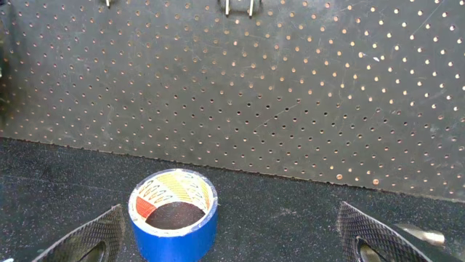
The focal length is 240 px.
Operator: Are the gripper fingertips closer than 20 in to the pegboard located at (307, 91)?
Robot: Yes.
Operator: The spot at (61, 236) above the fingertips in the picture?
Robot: No.
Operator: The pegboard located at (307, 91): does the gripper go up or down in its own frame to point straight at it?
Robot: down
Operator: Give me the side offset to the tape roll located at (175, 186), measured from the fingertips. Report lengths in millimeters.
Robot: 72 left
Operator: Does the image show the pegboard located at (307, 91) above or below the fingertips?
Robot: Above.
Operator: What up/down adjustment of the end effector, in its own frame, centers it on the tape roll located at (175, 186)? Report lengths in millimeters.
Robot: 123 down
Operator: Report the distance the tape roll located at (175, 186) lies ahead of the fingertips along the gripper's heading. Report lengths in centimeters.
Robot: 15
